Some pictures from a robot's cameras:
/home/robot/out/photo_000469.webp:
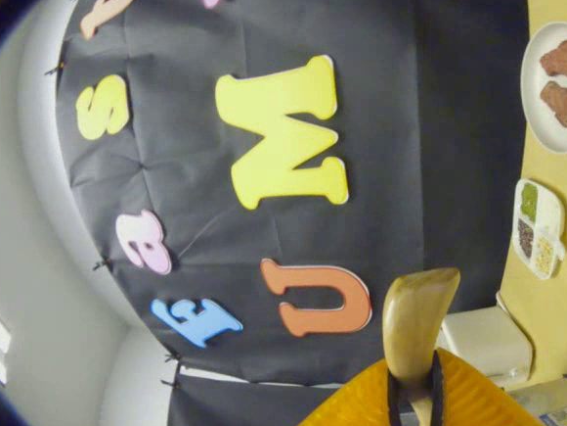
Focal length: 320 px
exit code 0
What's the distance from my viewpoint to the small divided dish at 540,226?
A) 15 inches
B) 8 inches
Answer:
A)
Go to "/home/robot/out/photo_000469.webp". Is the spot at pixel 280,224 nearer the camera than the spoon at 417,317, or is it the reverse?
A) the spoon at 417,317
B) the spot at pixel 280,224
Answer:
A)
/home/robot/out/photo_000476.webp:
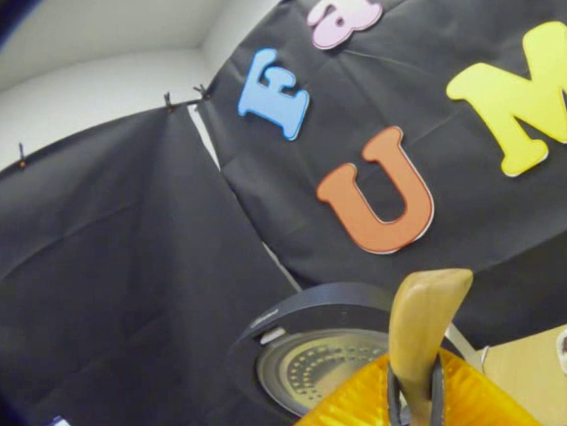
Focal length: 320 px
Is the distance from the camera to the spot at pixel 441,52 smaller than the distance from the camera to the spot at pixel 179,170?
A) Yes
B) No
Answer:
A)
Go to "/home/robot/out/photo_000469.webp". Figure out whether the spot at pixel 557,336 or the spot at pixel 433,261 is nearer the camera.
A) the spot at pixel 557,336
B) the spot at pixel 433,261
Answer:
A)
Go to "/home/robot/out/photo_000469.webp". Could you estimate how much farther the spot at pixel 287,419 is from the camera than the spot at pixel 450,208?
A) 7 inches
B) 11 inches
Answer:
B)
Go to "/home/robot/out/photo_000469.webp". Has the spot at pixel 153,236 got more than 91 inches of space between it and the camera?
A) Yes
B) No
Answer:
B)
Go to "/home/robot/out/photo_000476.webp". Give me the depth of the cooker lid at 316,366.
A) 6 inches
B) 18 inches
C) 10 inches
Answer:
C)
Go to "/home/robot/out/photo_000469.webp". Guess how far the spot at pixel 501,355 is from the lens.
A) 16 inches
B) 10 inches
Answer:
A)
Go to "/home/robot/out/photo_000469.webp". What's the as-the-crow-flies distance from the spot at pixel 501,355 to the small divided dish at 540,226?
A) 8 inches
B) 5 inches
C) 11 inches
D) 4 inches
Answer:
C)
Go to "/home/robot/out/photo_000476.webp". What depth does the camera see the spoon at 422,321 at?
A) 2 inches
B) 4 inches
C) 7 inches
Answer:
B)
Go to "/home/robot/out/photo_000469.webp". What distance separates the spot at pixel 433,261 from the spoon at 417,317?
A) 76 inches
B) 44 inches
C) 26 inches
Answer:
C)
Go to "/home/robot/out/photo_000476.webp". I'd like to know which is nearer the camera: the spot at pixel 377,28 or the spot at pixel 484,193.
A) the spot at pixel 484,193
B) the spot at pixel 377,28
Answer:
A)
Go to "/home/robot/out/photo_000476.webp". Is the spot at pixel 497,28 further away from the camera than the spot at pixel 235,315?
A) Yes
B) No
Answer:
B)
